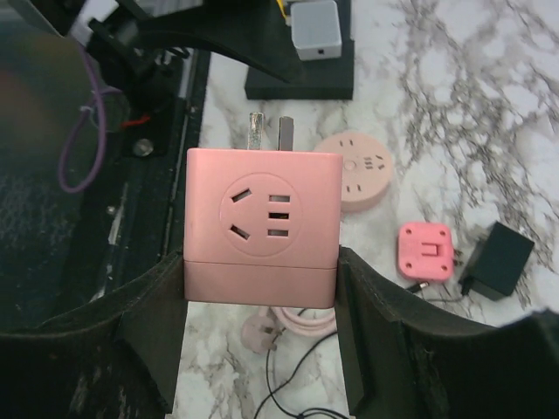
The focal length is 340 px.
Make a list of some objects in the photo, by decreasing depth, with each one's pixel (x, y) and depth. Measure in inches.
gray cube: [315, 25]; 20.0 in
pink round disc: [368, 165]; 16.4 in
pink square plug: [425, 250]; 14.7 in
pink coiled cable: [293, 322]; 14.1 in
black box: [497, 264]; 13.7 in

